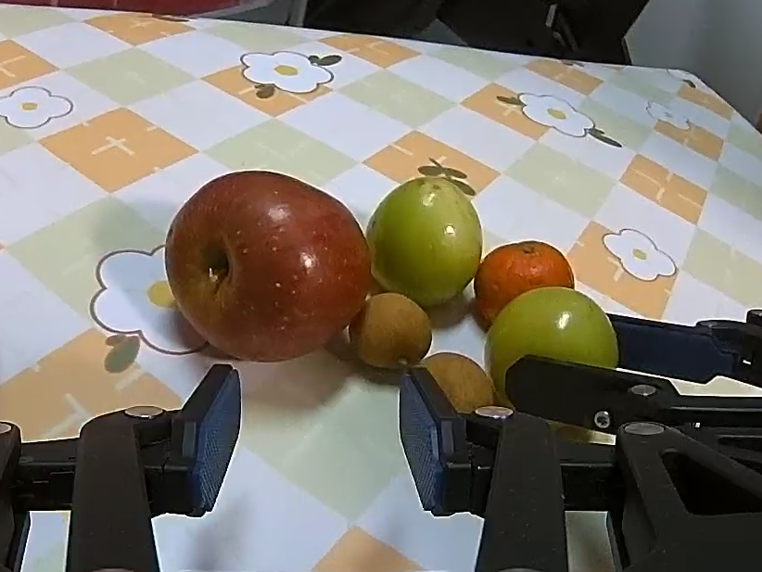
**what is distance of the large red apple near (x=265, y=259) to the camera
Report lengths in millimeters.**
201

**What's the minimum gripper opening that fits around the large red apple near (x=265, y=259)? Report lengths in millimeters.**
62

